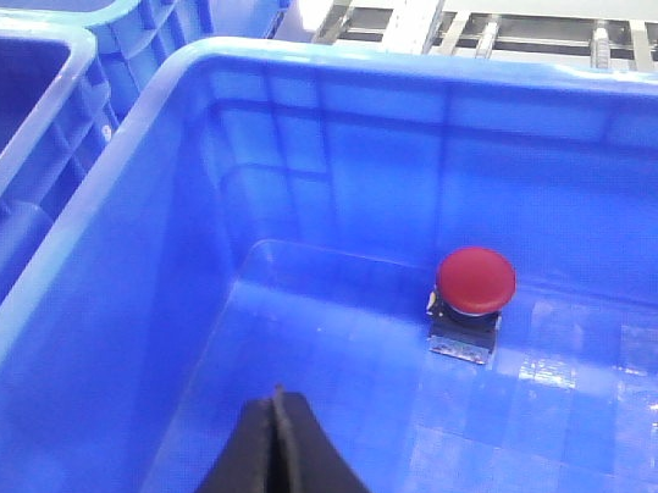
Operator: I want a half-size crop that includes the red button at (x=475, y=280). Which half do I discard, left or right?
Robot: Left
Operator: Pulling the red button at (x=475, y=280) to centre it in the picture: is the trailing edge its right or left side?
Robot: Right
